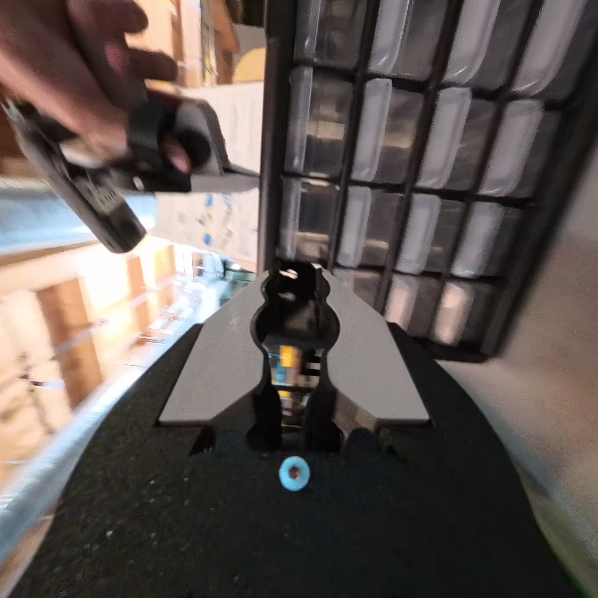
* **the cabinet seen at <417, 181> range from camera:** 17.5cm.
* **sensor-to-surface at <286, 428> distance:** 131.6cm.
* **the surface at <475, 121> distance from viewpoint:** 16.4cm.
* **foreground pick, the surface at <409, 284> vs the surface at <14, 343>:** The surface at <409, 284>.
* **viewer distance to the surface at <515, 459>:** 19.8cm.
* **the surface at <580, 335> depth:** 16.1cm.
